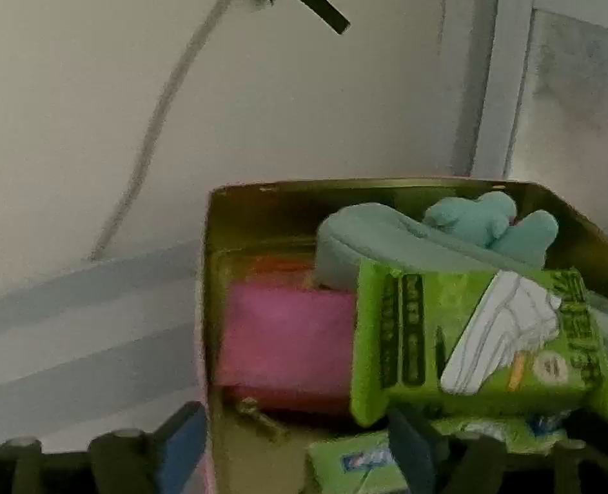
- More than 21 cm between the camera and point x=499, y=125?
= yes
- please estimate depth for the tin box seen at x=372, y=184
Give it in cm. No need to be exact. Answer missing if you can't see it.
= 39
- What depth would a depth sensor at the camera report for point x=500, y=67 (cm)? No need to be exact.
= 48
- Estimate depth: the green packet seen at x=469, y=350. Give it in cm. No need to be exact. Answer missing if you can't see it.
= 21
